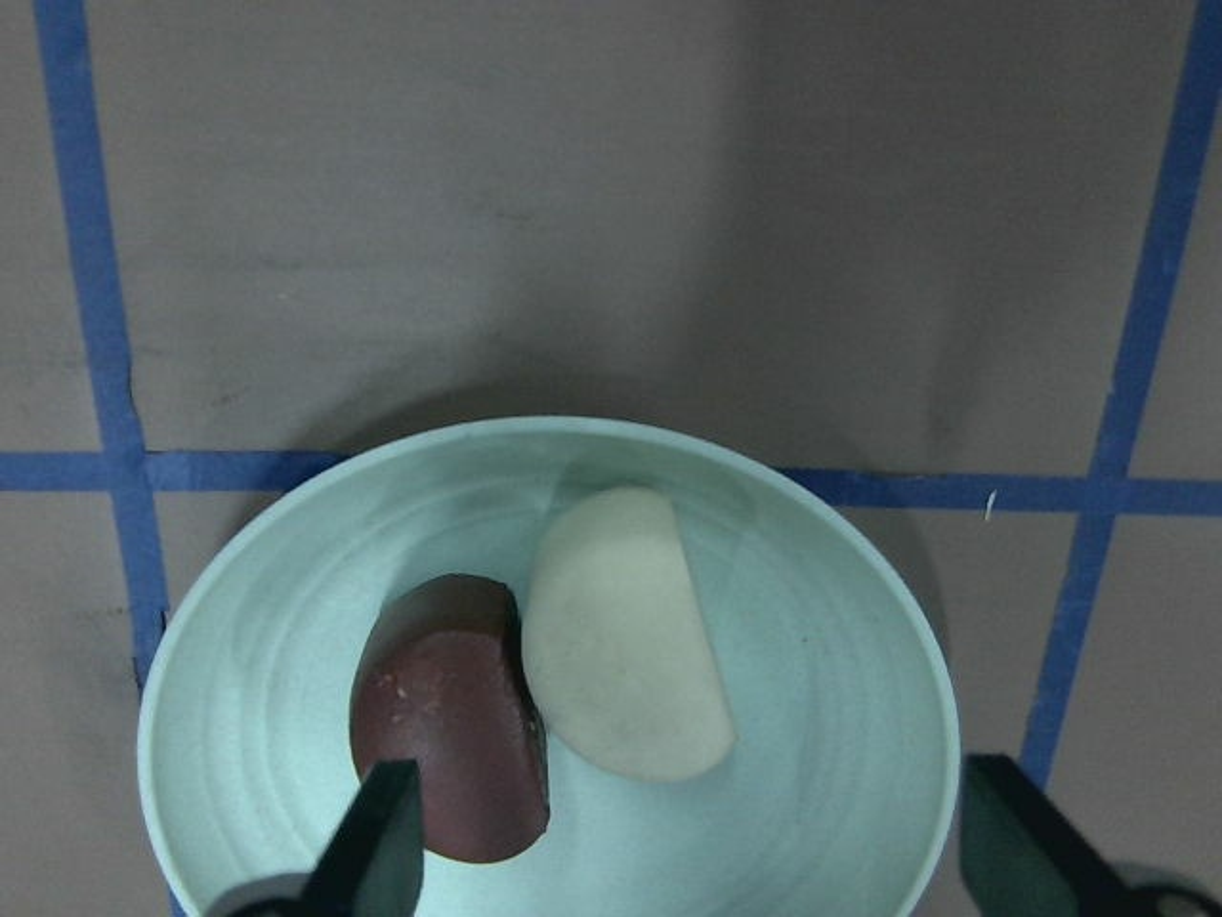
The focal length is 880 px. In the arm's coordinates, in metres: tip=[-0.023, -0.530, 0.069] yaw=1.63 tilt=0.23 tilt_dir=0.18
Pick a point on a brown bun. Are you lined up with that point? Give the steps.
Brown bun: at (453, 719)
Going straight down, the gripper lands at: (670, 690)
Error right in the picture ≈ -0.046 m
Error up in the picture ≈ -0.006 m
Picture right, in the arm's axes = (cos(yaw), sin(yaw)) = (cos(1.63), sin(1.63)) = (-0.059, 0.998)
Picture up, in the arm's axes = (-sin(yaw), cos(yaw)) = (-0.998, -0.059)
Move = error right × picture right + error up × picture up = -0.046 × (-0.059, 0.998) + (-0.006) × (-0.998, -0.059) = (0.009, -0.046) m
New position = tip + move = (-0.023, -0.530) + (0.009, -0.046) = (-0.014, -0.576) m
Distance to move = √(0.009² + (-0.046)²) = 0.047 m
Lined up (within 0.02 m)? 0.047 ≥ 0.02, so no
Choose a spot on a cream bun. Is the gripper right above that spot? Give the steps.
Cream bun: at (627, 637)
Going straight down, the gripper lands at: (670, 690)
Error right in the picture ≈ -0.009 m
Error up in the picture ≈ 0.013 m
Picture right, in the arm's axes = (cos(yaw), sin(yaw)) = (cos(1.63), sin(1.63)) = (-0.059, 0.998)
Picture up, in the arm's axes = (-sin(yaw), cos(yaw)) = (-0.998, -0.059)
Move = error right × picture right + error up × picture up = -0.009 × (-0.059, 0.998) + 0.013 × (-0.998, -0.059) = (-0.012, -0.010) m
New position = tip + move = (-0.023, -0.530) + (-0.012, -0.010) = (-0.035, -0.540) m
Distance to move = √((-0.012)² + (-0.010)²) = 0.016 m
Lined up (within 0.02 m)? 0.016 < 0.02, so yes
